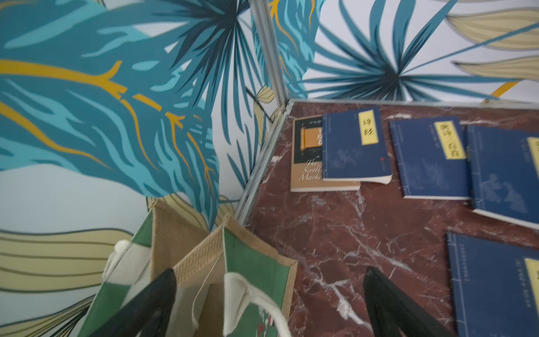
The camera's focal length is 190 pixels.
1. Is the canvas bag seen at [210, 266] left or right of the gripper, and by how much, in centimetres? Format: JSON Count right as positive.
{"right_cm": -6.3}
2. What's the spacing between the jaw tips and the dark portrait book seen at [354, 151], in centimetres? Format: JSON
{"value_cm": 38.3}
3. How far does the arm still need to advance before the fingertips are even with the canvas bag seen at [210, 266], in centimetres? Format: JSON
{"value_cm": 7.4}
